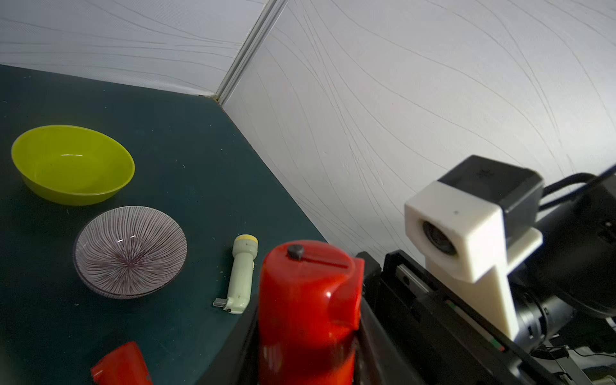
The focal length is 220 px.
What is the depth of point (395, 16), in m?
0.536
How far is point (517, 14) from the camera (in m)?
0.448
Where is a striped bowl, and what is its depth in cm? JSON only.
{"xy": [129, 253], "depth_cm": 28.9}
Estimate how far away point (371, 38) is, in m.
0.567
